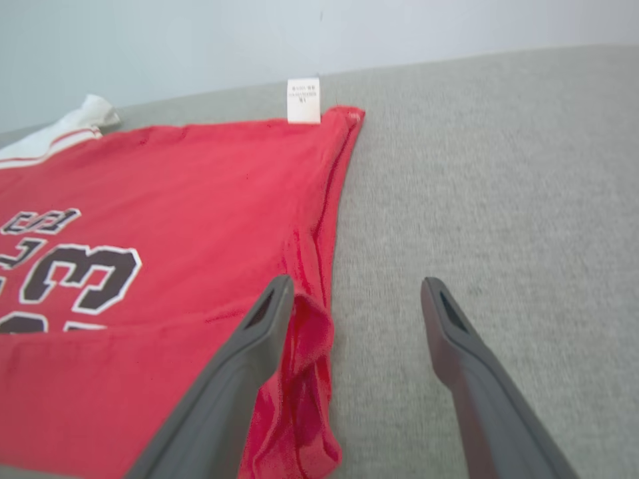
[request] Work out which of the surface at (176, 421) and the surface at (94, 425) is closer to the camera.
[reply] surface at (176, 421)
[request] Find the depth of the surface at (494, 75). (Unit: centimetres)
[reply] 28.6
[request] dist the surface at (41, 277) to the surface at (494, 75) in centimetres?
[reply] 38.1
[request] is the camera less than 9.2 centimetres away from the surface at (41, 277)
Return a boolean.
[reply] false
